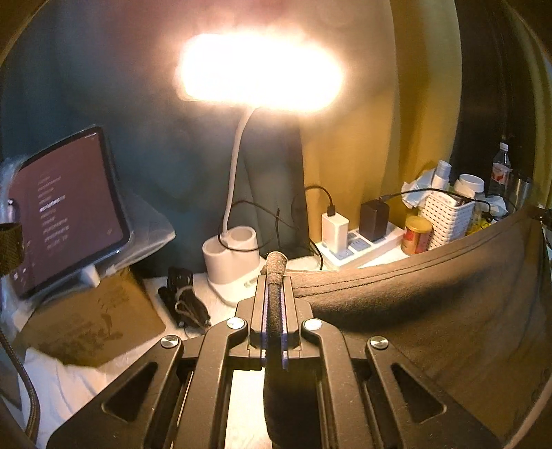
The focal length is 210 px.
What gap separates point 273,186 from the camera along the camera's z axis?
31.2 centimetres

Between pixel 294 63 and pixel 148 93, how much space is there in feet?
0.556

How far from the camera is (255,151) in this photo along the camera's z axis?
0.883 feet

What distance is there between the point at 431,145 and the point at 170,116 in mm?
421

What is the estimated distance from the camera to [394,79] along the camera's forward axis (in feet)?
0.696

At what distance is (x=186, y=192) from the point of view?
0.886 ft

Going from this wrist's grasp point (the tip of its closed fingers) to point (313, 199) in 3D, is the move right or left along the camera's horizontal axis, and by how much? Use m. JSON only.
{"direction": "right", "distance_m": 0.063}

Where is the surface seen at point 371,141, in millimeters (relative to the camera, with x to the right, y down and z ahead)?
(149, -132, 280)

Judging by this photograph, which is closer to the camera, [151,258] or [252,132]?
[252,132]

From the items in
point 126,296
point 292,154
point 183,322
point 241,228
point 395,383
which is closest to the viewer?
point 395,383

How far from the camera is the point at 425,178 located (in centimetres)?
31.9

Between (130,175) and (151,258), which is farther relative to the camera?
(151,258)

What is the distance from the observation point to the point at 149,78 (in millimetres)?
164

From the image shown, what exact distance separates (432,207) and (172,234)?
0.417 metres

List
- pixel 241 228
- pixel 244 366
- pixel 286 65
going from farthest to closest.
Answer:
pixel 241 228 > pixel 286 65 > pixel 244 366

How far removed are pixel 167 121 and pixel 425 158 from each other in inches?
16.79

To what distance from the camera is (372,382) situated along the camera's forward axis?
0.049m

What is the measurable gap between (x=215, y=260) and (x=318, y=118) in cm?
24.8

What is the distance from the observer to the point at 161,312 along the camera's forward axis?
280 mm

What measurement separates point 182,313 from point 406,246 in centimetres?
39.6

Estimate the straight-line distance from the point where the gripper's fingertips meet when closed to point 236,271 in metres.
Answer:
0.199

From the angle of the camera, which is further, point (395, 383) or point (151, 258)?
point (151, 258)

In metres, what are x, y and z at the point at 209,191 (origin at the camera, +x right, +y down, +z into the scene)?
(-0.089, -0.051, 0.279)

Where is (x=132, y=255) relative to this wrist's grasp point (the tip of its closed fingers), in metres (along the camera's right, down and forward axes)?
(-0.142, -0.007, 0.046)

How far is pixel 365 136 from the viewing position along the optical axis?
0.276 metres

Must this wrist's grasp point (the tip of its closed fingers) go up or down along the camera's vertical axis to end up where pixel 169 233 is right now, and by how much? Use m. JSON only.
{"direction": "up", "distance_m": 0.030}

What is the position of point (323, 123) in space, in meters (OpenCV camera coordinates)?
(0.069, -0.145, 0.263)
